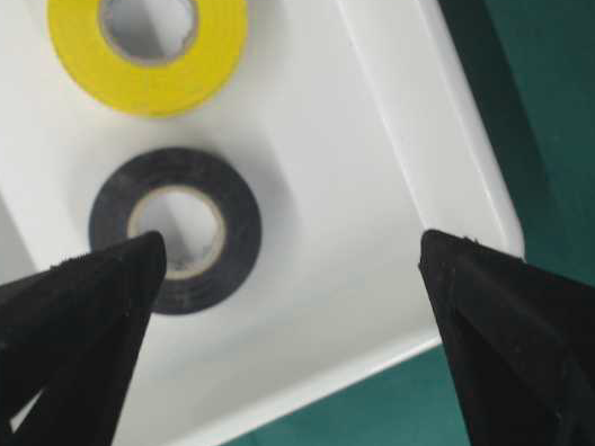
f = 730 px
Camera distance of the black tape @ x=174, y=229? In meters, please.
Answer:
0.297 meters
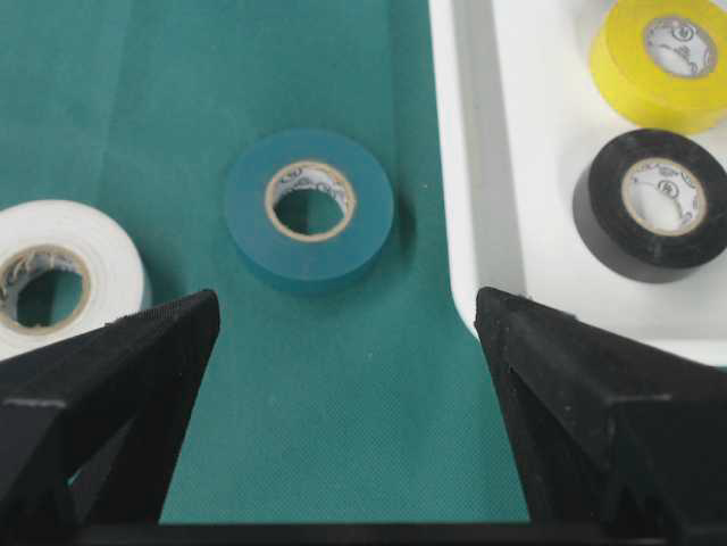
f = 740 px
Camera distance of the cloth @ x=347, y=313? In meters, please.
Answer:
0.305 meters
